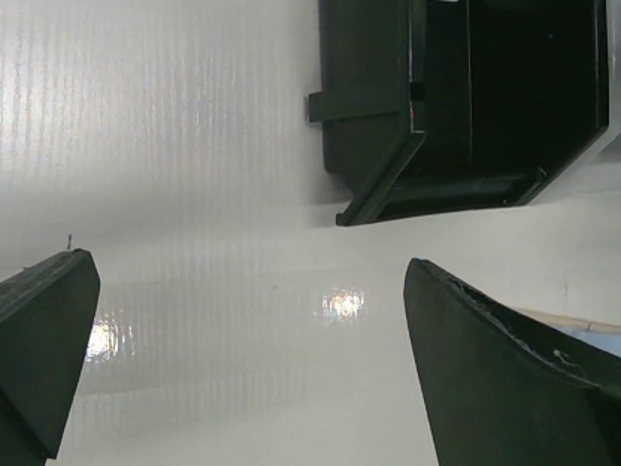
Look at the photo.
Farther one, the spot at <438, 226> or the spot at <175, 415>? the spot at <438, 226>
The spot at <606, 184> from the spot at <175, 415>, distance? 27.3 centimetres
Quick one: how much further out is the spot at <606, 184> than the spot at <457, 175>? 6.8 centimetres
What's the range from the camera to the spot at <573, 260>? 39.9 centimetres
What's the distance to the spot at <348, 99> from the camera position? 25.5 centimetres
